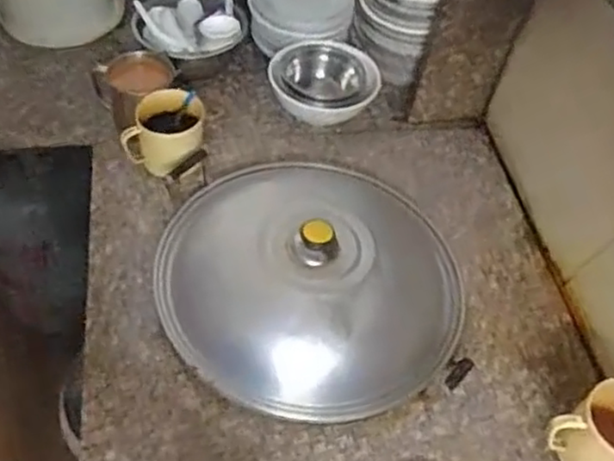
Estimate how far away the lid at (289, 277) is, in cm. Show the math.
Edge pixels: (152, 293), (463, 293)
Actual size ≈ 39.1 cm
Apparent size = 463 − 152 = 311 px
Focal length ≈ 690 px
Depth = focal length × actual size / apparent size = 690 × 39.1 / 311 = 86.7 cm
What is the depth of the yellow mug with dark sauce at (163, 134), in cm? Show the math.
Edge pixels: (165, 88), (165, 179)
Actual size ≈ 13.5 cm
Apparent size = 179 − 88 = 91 px
Depth = focal length × actual size / apparent size = 690 × 13.5 / 91 = 102.4 cm
